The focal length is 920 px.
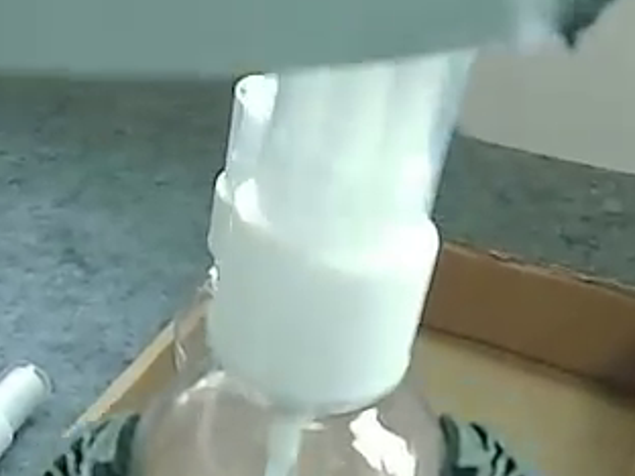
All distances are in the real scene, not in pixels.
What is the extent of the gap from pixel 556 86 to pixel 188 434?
1.279 ft

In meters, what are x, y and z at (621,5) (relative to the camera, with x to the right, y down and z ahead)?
(0.140, -0.107, 0.426)

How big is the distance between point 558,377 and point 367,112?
0.898 feet

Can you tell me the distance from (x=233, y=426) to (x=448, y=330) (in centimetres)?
26.0

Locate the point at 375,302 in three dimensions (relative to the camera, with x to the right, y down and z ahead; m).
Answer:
(0.006, 0.007, 0.096)

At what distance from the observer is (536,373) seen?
13.41 inches

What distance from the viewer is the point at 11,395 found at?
30.8 cm

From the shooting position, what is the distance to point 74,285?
383mm

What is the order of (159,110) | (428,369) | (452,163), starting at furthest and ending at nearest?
1. (159,110)
2. (452,163)
3. (428,369)

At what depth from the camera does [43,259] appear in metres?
0.398

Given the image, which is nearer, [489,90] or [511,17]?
[511,17]

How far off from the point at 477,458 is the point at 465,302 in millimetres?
241

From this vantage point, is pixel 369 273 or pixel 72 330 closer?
pixel 369 273

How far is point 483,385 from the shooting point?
336 mm

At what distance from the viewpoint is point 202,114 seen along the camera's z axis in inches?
20.12

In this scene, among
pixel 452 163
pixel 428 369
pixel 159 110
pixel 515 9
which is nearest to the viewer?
pixel 515 9

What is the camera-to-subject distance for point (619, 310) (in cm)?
32.1

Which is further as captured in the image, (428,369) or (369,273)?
(428,369)

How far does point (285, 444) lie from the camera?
0.336 ft

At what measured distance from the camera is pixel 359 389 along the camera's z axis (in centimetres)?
10.1

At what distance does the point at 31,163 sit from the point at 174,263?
0.379ft

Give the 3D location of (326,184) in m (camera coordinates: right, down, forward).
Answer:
(0.001, -0.005, 0.090)
